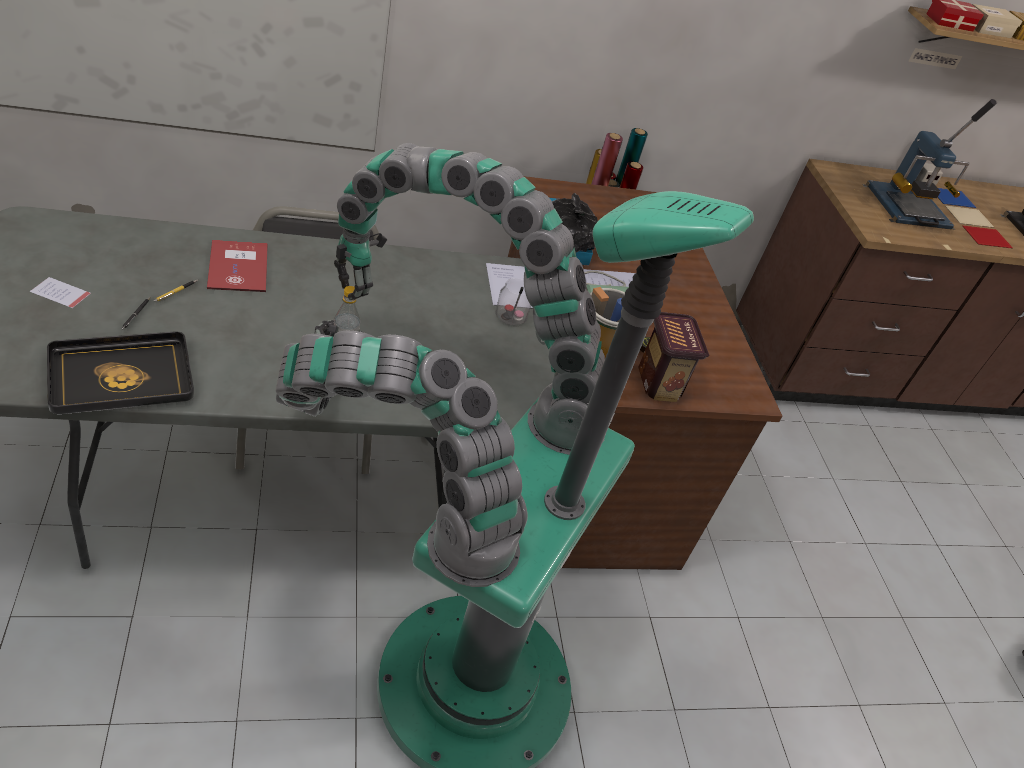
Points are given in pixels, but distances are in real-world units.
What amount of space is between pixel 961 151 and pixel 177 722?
3435 millimetres

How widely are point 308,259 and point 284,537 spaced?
2.800 feet

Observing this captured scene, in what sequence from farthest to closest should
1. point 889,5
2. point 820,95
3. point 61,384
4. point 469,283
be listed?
point 820,95 → point 889,5 → point 469,283 → point 61,384

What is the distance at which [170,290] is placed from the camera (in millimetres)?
2273

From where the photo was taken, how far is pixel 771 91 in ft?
10.498

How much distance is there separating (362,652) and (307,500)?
56.2 cm

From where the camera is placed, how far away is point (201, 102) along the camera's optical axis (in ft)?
9.714

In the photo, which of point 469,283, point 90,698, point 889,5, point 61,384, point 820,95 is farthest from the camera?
point 820,95

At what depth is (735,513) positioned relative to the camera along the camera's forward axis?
313.4cm

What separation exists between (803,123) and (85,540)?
9.283 ft

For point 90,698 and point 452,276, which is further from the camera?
point 452,276

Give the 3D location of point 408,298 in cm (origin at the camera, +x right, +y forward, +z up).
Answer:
(-29.1, 245.1, 24.0)

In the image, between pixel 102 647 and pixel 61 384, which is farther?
pixel 102 647

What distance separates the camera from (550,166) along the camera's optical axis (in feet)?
10.840

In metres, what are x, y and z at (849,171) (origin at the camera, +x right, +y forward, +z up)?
(1.318, 3.409, 0.830)

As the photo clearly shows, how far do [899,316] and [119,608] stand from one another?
2858 mm

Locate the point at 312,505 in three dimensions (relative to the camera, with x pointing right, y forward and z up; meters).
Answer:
(-0.635, 2.781, -0.387)

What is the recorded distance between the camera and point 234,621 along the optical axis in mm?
2441

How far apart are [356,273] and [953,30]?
7.419 ft

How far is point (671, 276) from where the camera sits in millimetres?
2772

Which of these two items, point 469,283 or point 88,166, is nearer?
point 469,283

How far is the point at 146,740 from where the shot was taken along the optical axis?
2.165m

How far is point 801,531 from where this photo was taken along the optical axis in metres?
3.137
